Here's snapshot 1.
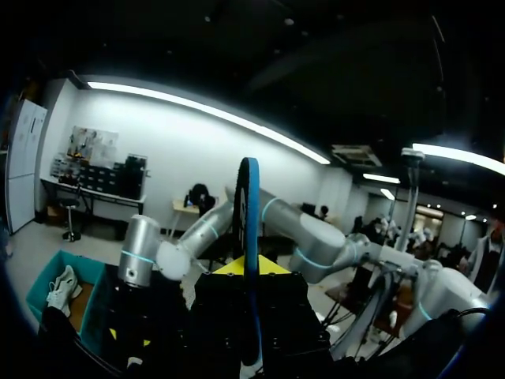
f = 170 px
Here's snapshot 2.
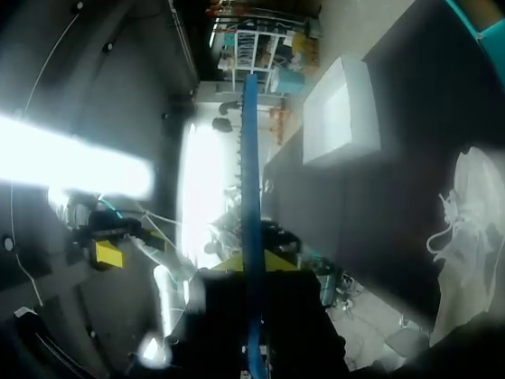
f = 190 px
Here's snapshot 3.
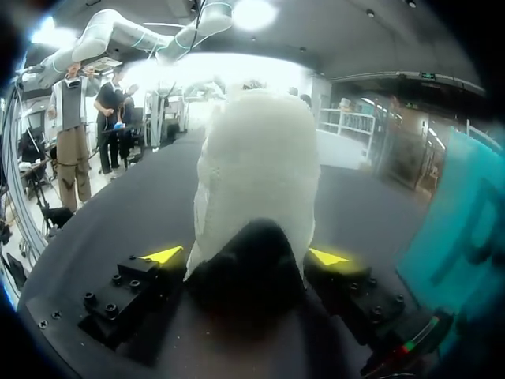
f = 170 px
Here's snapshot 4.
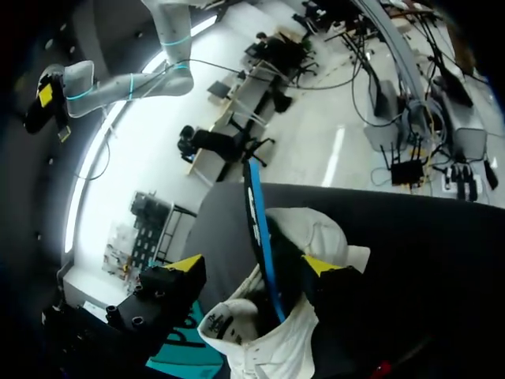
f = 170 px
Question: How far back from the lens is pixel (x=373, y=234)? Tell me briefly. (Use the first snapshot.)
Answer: Somewhere near 390 centimeters.

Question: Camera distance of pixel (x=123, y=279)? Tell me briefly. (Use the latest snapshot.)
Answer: Looks like 221 centimeters.

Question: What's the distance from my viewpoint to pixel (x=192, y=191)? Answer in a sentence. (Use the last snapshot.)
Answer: The camera is 285 centimeters from pixel (x=192, y=191).

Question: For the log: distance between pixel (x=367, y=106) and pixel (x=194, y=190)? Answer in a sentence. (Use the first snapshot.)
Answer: The distance is about 368 centimeters.

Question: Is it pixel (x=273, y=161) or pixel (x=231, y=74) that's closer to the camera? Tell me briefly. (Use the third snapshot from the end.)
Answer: Should be pixel (x=273, y=161).

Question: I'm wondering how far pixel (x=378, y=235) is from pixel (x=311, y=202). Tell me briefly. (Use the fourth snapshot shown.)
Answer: Roughly 13 centimeters in a straight line.

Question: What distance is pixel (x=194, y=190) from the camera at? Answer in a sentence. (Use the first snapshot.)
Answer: It's 296 centimeters away.

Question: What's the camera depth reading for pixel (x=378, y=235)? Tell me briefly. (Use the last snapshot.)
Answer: Around 14 centimeters.

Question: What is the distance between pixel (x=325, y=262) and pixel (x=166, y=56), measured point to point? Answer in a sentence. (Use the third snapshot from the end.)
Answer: They're about 467 centimeters apart.

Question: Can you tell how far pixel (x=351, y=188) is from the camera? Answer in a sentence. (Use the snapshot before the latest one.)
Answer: It's roughly 31 centimeters from the lens.

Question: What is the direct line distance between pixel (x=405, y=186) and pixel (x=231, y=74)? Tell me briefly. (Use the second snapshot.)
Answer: Just about 537 centimeters.

